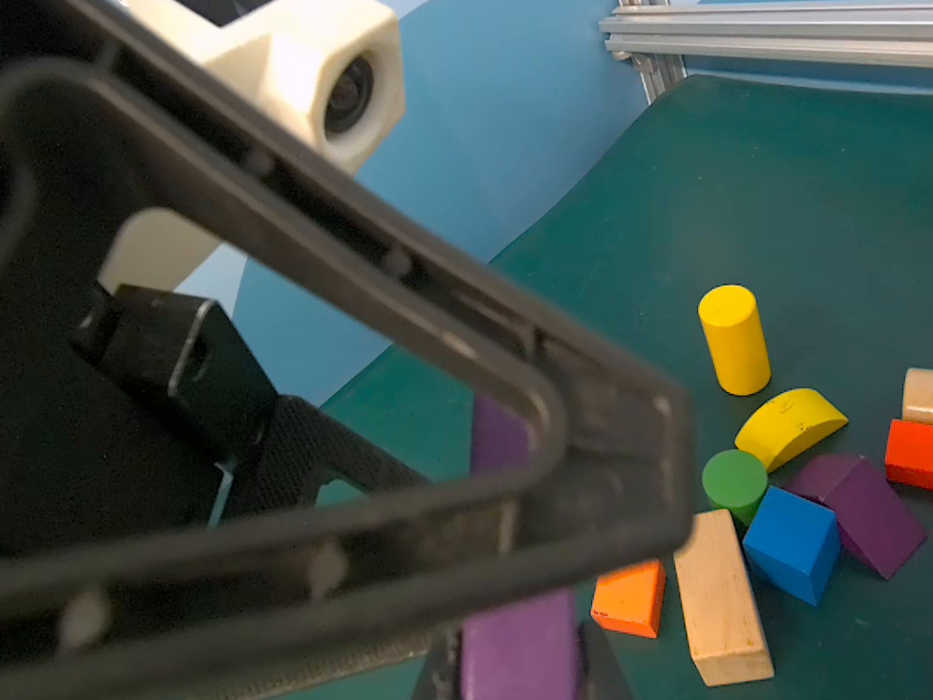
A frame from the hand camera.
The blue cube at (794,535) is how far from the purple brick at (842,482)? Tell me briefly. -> 3.3 centimeters or so.
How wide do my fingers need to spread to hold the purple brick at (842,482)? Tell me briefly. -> 3.0 centimeters or so.
